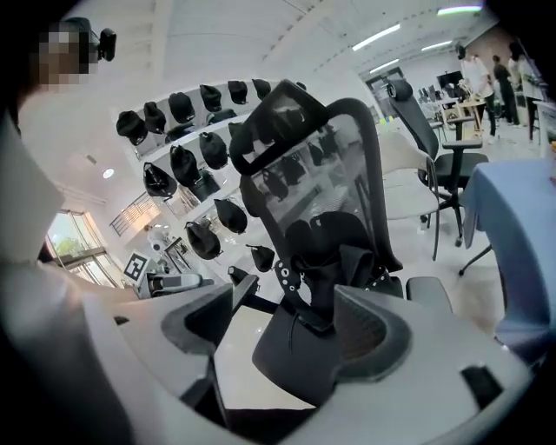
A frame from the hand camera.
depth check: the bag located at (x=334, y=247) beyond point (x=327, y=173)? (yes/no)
Yes.
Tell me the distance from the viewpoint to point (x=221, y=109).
Roughly 89.9 cm from the viewpoint.
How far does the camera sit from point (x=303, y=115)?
Somewhere near 27.9 cm.
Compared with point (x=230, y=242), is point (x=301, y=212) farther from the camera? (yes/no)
No.
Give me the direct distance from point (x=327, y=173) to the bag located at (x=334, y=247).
23.6 cm
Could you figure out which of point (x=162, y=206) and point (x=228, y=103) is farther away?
That's point (x=228, y=103).
